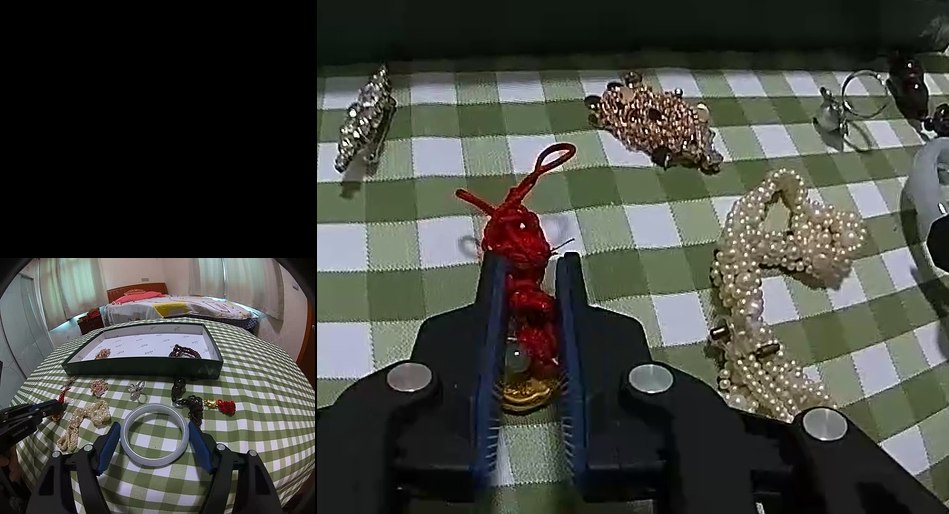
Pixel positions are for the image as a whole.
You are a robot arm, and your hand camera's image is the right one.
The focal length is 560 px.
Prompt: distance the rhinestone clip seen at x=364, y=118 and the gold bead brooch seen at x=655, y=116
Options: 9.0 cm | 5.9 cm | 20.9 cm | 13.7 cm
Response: 9.0 cm

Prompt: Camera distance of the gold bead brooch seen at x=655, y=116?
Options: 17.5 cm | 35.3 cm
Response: 17.5 cm

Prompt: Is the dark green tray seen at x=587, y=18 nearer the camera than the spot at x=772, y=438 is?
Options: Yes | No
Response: No

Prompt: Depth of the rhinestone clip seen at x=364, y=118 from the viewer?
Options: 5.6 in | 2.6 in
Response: 5.6 in

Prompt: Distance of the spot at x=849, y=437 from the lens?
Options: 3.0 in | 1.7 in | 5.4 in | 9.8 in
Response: 3.0 in

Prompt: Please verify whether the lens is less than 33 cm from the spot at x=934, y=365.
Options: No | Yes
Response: Yes

